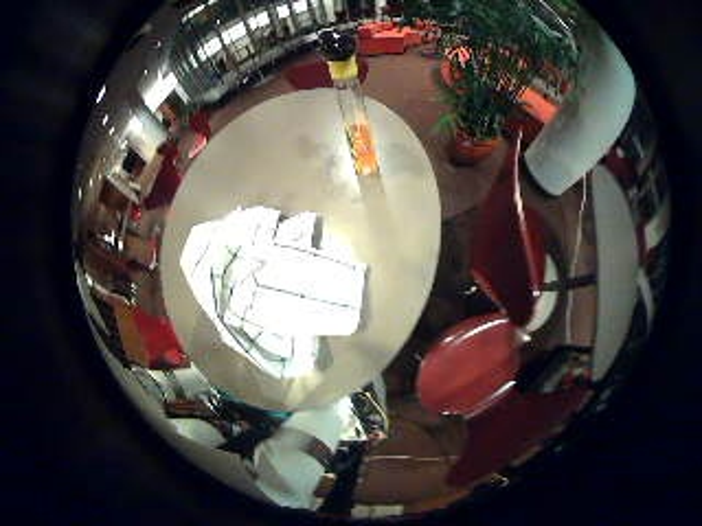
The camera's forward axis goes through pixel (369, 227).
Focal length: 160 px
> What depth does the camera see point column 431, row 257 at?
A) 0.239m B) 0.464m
A
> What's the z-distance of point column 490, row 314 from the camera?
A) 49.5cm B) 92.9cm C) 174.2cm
A
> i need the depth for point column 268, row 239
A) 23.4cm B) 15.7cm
A
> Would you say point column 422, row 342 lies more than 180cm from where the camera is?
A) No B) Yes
A
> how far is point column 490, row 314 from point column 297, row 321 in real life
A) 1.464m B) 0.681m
B
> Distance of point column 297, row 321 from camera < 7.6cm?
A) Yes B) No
B
